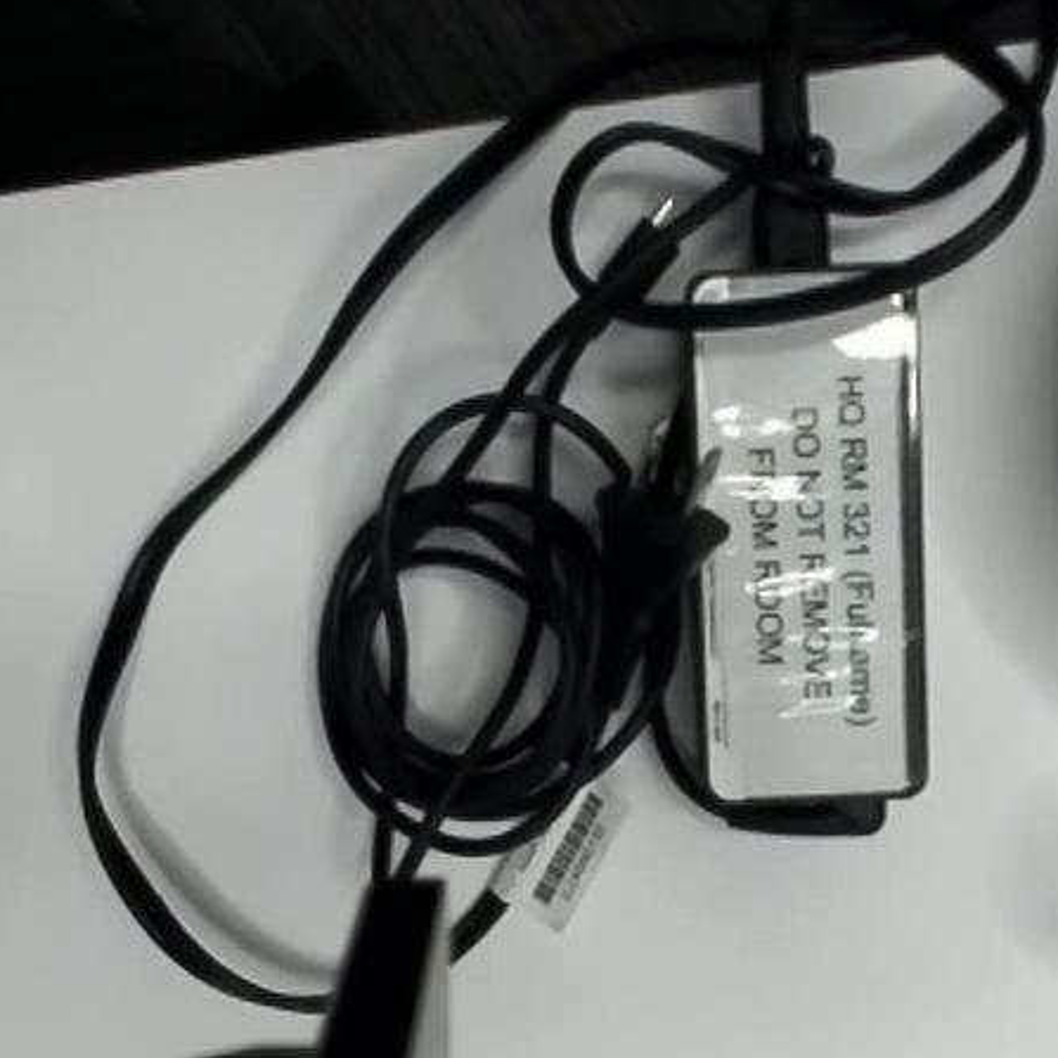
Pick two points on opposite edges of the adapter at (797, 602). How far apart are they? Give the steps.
Actual span ≈ 9.5 cm
Endpoints: (793, 324), (801, 798)
Span in the image = √((801 - 793)² + (798 - 324)²) = 474 px
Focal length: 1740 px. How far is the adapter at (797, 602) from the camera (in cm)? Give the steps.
Distance = focal length × actual span / span in the image = 1740 × 9.5 / 474 = 34.9 cm
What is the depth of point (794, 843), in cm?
38.6
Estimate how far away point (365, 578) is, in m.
0.374
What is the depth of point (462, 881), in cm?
38.7
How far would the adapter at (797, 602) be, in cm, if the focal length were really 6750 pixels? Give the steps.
Distance = focal length × actual span / span in the image = 6750 × 9.5 / 474 = 135.3 cm
